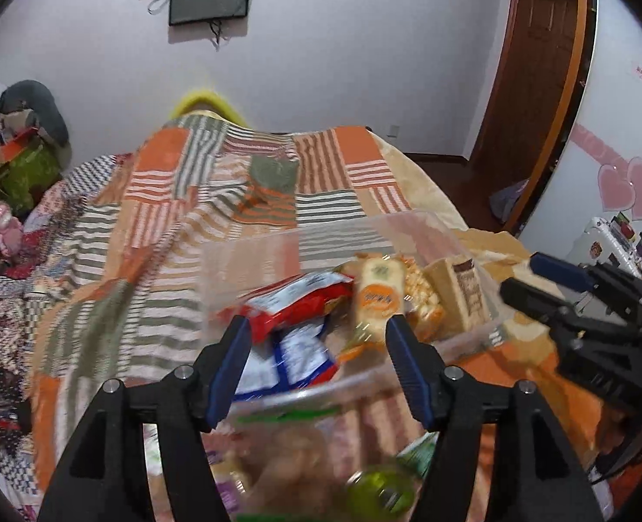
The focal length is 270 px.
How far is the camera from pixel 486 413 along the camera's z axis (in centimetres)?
6.2

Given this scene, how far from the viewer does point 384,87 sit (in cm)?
141.2

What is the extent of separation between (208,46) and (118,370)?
1436 millimetres

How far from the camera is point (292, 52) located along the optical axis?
1.104 meters

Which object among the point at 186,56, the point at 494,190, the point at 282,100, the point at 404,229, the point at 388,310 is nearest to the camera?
the point at 388,310

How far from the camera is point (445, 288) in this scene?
0.731ft

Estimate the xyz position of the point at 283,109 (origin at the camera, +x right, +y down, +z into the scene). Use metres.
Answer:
(-0.218, -0.867, 1.346)

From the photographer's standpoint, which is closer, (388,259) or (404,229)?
(388,259)

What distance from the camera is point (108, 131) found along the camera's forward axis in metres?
0.999

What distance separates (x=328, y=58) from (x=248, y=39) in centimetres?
46.3

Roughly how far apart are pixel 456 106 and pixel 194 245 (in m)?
2.150

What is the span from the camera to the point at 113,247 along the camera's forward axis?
1.241ft

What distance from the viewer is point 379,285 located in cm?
20.0

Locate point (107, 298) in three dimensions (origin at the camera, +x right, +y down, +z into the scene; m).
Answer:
(-0.240, 0.045, 0.227)

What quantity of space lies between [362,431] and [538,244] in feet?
4.495

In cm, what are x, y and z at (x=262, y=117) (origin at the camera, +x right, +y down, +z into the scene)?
(-33.4, -81.4, 134.4)

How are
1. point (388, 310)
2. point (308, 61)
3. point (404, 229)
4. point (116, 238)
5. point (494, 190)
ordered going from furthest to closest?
point (494, 190) > point (308, 61) > point (116, 238) > point (404, 229) > point (388, 310)

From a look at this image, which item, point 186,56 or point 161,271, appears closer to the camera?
point 161,271

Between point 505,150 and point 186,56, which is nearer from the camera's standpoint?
point 186,56

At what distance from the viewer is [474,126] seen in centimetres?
180.2

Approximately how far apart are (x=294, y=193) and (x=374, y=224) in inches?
11.75

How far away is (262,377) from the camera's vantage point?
17.5 cm

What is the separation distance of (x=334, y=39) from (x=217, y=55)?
2.092 ft
